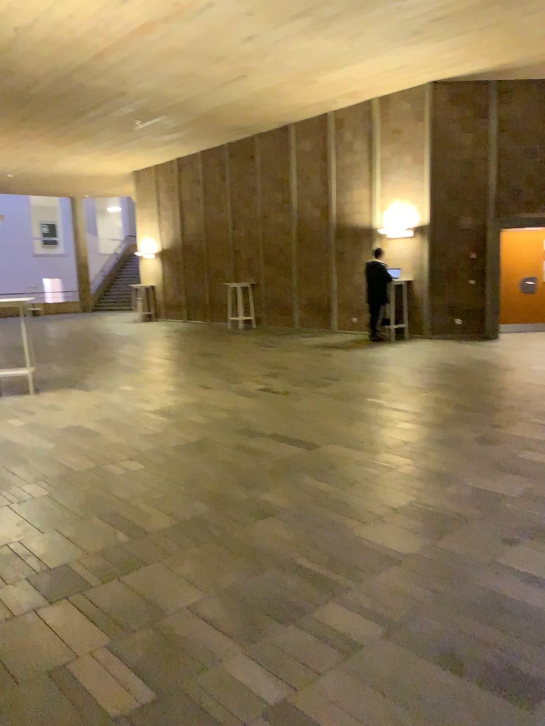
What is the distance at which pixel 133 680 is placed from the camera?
212 centimetres

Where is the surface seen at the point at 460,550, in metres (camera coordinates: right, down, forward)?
(0.95, 0.99, 3.06)

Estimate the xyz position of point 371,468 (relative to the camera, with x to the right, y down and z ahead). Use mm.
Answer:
(723, 812, 4344)

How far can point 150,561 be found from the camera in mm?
3035

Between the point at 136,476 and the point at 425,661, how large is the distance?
2644 mm

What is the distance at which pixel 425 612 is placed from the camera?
2496 mm

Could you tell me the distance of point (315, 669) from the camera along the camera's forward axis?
2.14 metres

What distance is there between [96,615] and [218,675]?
0.70 m

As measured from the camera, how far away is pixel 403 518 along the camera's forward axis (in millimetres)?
3449

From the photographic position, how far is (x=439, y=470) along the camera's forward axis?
4227 mm

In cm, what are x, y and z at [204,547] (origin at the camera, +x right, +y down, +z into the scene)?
(-35, 101, 316)

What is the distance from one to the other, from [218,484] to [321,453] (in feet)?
3.24

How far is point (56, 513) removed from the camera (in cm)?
368

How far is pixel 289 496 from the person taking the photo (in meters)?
3.83

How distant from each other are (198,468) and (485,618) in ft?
8.12

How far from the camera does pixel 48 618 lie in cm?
256

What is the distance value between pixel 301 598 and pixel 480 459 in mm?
2321
